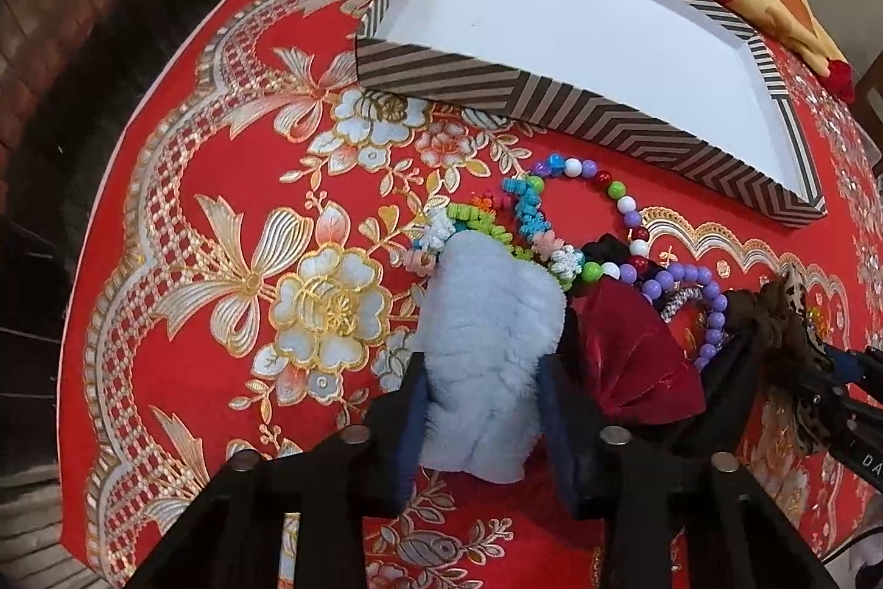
How wide is the fluffy pale blue scrunchie located at (492, 316) from the gripper's point of view (mm)? Digits only. Answer: 39
Who's farther from the camera here, the fluffy pale blue scrunchie located at (492, 316) or the striped box located at (404, 69)? Answer: striped box
